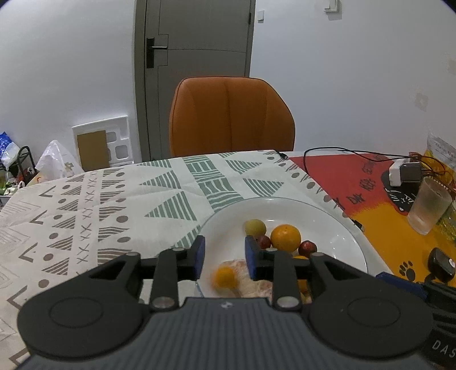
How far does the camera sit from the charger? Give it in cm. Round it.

41 centimeters

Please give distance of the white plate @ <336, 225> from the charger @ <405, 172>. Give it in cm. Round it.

36 centimeters

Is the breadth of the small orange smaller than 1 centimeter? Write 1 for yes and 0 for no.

0

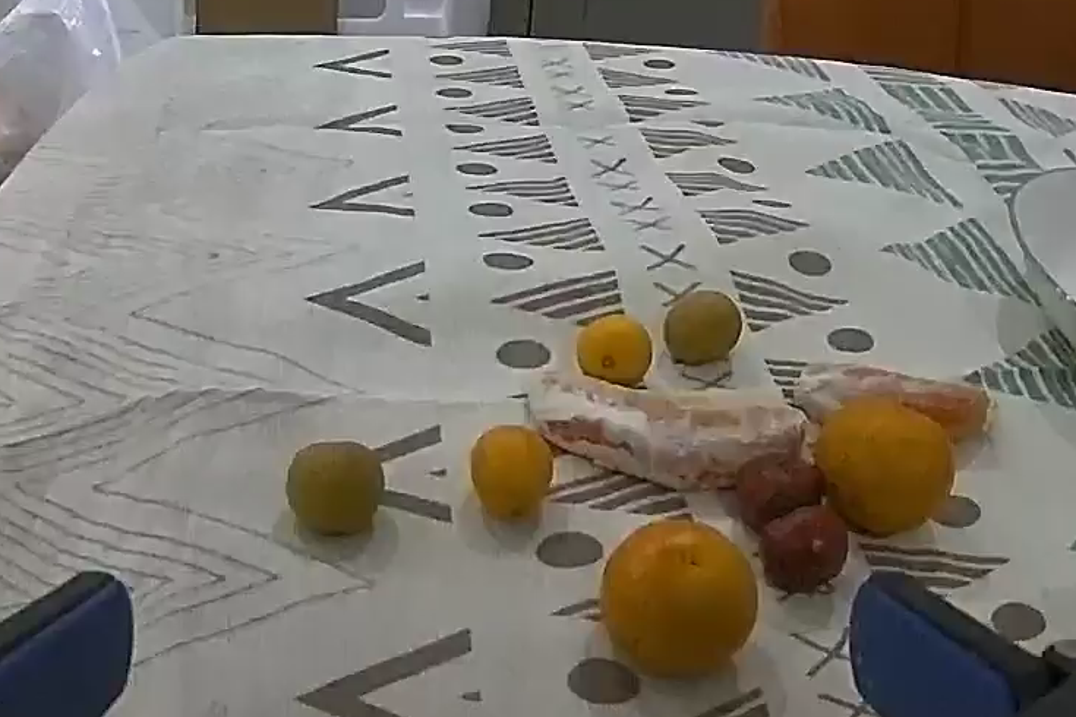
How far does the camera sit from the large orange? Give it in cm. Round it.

25 centimeters

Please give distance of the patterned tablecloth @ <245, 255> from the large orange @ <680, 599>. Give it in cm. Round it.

23 centimeters

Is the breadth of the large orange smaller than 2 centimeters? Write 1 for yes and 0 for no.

0

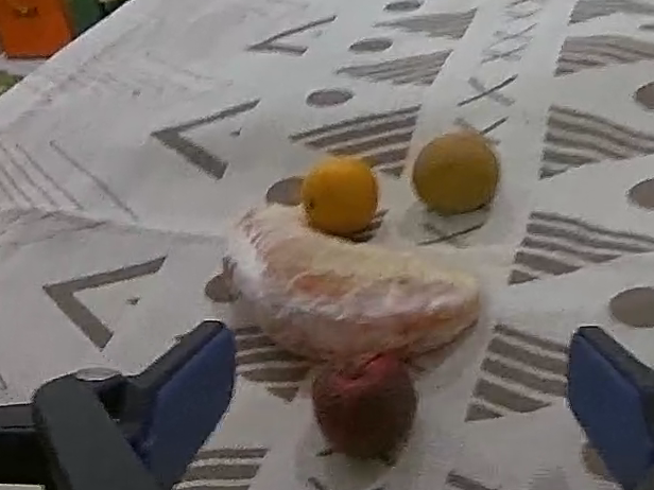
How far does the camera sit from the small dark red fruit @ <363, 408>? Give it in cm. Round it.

17 centimeters

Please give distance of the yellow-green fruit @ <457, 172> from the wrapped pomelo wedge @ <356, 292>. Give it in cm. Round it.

6 centimeters

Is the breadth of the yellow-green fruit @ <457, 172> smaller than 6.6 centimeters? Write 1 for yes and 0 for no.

1

